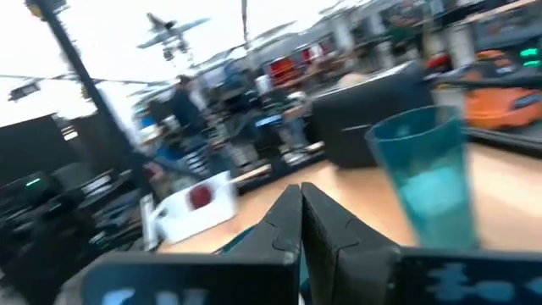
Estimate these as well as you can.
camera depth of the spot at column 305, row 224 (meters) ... 0.09
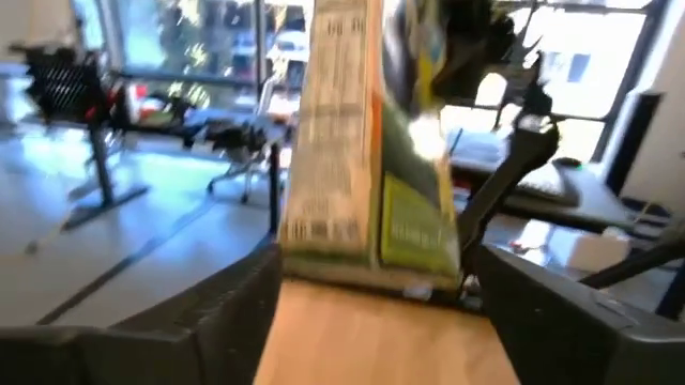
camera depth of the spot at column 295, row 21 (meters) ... 3.25
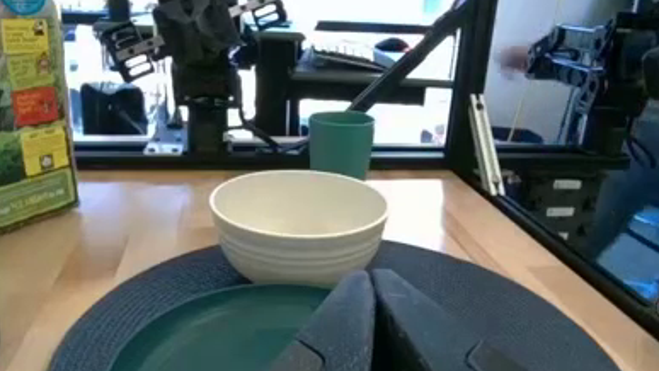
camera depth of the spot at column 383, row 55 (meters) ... 1.47
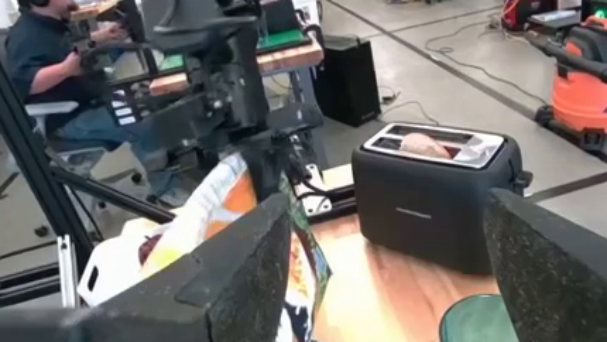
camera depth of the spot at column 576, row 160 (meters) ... 2.36
